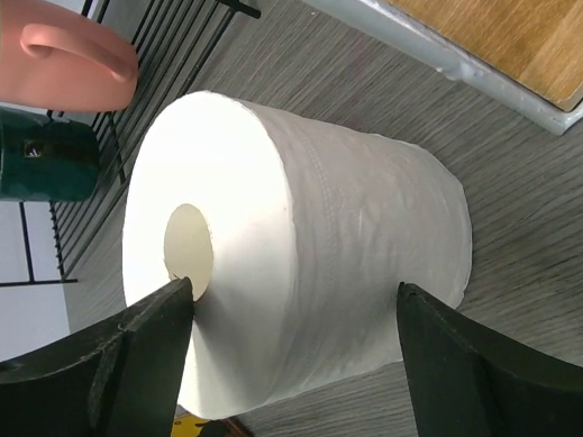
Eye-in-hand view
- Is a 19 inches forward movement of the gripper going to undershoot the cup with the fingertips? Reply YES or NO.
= NO
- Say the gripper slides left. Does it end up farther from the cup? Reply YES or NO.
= NO
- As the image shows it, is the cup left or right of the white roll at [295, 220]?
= left
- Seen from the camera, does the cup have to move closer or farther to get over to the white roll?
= closer
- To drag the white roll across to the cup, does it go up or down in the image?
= up
